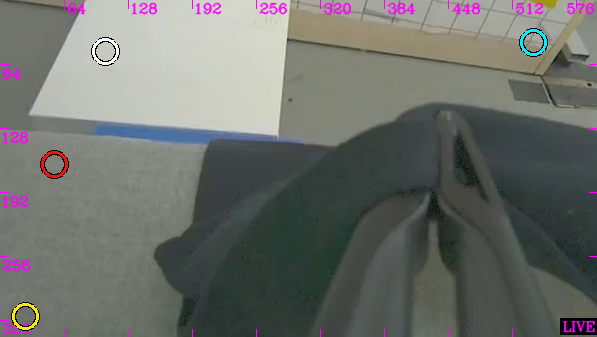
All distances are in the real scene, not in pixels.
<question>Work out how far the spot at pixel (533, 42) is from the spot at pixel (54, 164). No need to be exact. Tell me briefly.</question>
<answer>Roughly 762 mm.</answer>
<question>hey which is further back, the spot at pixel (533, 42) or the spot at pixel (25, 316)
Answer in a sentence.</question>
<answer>I'd go with the spot at pixel (533, 42).</answer>
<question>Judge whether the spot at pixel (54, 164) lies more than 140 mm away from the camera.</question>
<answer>Yes</answer>
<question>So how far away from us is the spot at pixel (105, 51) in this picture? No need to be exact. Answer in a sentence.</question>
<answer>It's 561 mm away.</answer>
